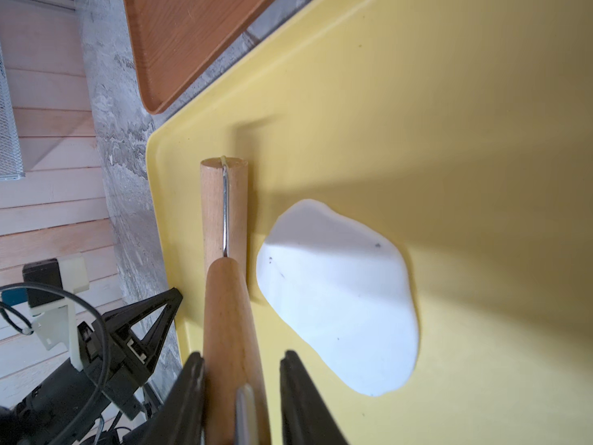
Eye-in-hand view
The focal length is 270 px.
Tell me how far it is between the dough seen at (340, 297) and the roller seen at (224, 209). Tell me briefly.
7.9cm
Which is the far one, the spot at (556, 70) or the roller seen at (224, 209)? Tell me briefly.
The roller seen at (224, 209).
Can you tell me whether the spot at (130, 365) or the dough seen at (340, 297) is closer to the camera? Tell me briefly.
Going with the dough seen at (340, 297).
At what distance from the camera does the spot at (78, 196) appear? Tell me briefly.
It's roughly 54.2cm from the lens.
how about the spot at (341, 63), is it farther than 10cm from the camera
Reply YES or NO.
YES.
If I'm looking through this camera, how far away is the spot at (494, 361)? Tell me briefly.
Maybe 11.5cm.
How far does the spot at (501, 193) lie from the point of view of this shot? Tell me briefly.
10.3cm, roughly.
